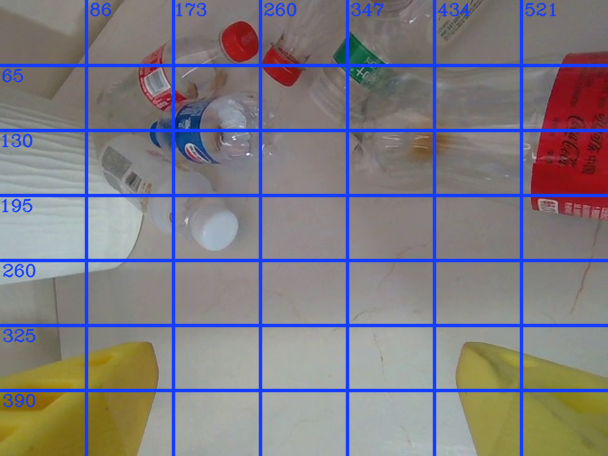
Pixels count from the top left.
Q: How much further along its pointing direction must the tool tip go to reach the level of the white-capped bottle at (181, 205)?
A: roughly 23.8 centimeters
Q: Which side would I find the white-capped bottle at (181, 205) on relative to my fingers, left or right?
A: left
